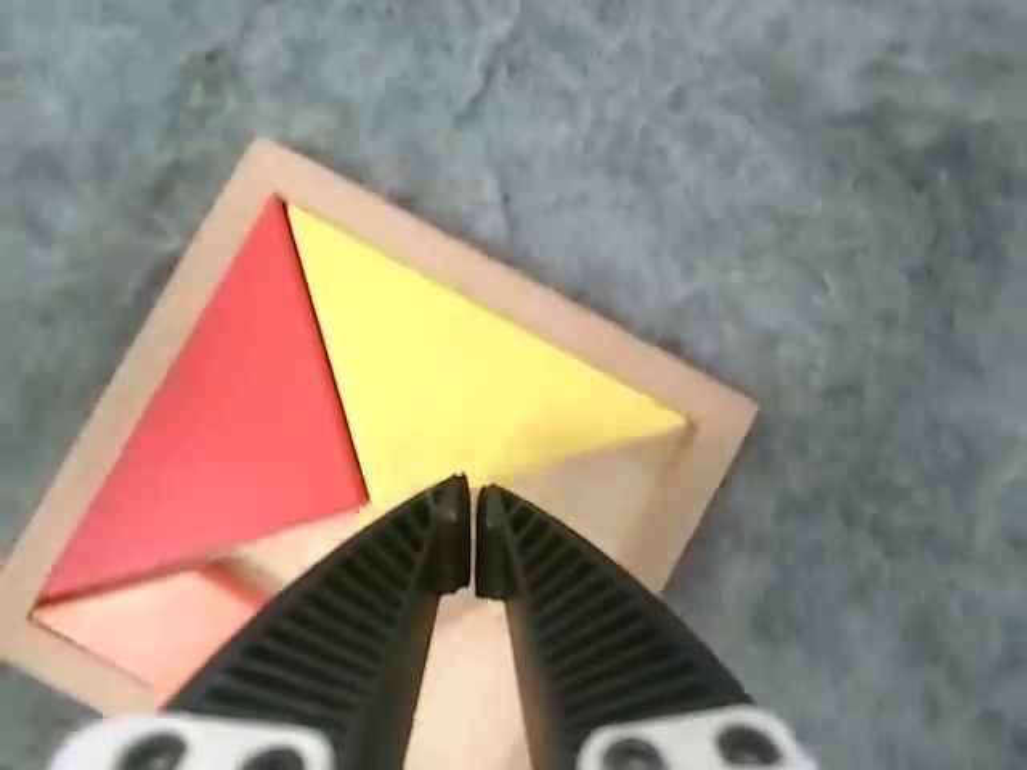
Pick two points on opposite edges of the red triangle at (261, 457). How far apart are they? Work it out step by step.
Physical span: about 4.6 cm
Edge pixels: (154, 395), (349, 509)
Span in the image = sqrt((349 - 154)^2 + (509 - 395)^2) = 226 px
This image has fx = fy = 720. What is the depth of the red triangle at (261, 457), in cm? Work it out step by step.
Depth = focal length * physical span / span in the image = 720 * 4.6 / 226 = 14.7 cm
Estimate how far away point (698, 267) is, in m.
0.162
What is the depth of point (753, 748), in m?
0.075
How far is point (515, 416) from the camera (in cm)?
15.0
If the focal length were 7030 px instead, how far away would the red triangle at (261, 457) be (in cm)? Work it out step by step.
Depth = focal length * physical span / span in the image = 7030 * 4.6 / 226 = 143.1 cm
